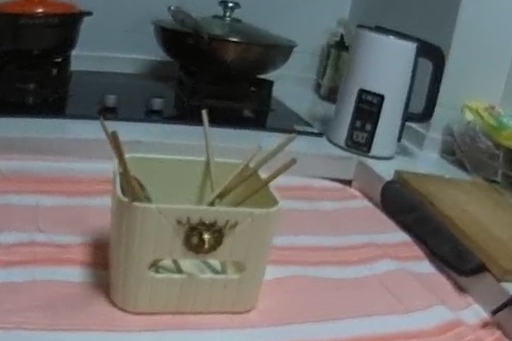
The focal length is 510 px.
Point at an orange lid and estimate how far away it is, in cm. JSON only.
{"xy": [35, 1], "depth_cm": 90.8}
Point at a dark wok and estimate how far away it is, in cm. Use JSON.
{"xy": [221, 45], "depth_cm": 93.2}
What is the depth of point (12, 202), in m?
0.670
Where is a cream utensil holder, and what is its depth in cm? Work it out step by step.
Position in the image: (180, 256)
Endpoints: (110, 232), (271, 241)
Size in the image = √((271 - 110)² + (241 - 232)²) = 161 px
Actual size ≈ 15.9 cm
Distance = focal length × actual size / size in the image = 510 × 15.9 / 161 = 50.4 cm
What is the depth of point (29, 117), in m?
0.841
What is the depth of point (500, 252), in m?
0.591
